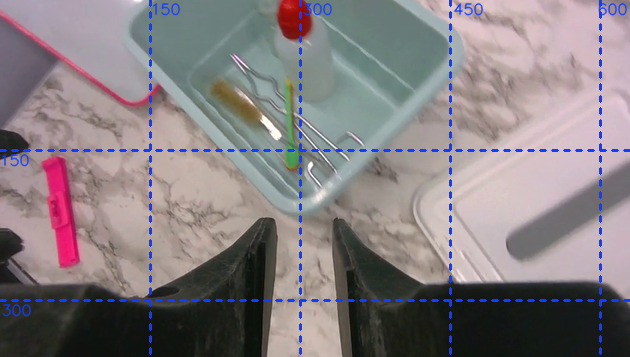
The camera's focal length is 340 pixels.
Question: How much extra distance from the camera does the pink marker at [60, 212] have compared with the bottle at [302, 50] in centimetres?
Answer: 11.0

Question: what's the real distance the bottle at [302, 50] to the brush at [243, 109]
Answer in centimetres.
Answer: 13.6

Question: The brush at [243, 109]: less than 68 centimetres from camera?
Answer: yes

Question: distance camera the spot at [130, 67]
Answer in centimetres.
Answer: 45.3

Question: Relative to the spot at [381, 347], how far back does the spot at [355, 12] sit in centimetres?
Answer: 30.9

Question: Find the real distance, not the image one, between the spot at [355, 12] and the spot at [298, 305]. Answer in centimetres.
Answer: 33.2

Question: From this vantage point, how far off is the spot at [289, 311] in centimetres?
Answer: 39.4

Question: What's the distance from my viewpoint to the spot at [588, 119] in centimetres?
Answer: 37.8

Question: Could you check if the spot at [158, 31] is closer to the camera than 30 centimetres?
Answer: no

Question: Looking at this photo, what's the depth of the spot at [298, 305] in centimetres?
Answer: 39.5

